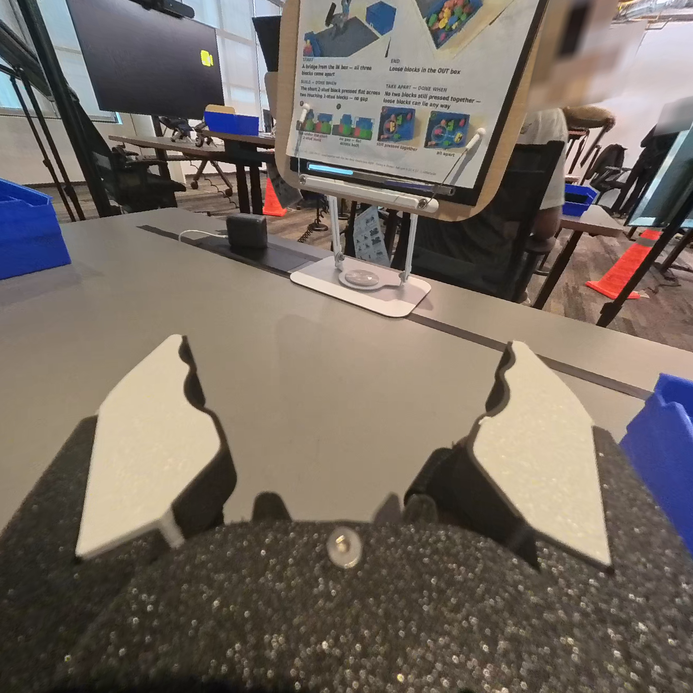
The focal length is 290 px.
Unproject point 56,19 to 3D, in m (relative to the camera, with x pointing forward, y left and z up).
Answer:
(3.365, 3.360, 3.782)

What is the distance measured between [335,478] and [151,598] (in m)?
0.202

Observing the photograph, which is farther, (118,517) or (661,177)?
(661,177)

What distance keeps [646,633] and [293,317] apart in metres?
0.403

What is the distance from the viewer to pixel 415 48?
32.9 centimetres

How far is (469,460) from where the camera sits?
0.226 feet

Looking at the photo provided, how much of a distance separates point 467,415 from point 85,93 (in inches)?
236.41

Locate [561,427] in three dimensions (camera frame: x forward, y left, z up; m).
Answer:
(0.077, -0.057, -0.021)

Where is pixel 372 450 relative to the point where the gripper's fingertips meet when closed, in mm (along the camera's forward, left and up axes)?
(112, -23, -101)

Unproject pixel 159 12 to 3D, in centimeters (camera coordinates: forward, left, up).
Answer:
(316.4, 203.3, 363.9)

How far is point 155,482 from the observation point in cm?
6.2

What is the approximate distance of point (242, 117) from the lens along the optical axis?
1.857m

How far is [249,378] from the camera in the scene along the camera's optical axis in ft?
1.027

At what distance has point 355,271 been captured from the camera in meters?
0.542

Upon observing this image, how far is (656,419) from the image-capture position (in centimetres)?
19.9

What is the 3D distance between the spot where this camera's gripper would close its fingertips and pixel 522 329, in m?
0.407

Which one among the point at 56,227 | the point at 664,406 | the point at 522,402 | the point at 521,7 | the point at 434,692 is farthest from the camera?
the point at 56,227

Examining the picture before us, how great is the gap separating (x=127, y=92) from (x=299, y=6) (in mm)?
4342

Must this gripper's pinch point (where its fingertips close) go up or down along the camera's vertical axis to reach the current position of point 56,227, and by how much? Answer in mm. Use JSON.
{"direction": "up", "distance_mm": 175}

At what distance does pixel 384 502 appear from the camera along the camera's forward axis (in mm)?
220

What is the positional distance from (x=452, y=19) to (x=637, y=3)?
286.97 inches

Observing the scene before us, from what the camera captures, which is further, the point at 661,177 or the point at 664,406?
the point at 661,177

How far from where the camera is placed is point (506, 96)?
30.7 cm

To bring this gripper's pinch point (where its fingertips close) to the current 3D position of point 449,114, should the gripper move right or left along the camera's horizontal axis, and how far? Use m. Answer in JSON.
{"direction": "right", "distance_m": 0.118}

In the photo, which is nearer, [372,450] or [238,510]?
[238,510]

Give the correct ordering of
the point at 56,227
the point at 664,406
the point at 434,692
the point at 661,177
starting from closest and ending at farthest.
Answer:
the point at 434,692 → the point at 664,406 → the point at 56,227 → the point at 661,177

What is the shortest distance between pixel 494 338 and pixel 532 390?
367mm
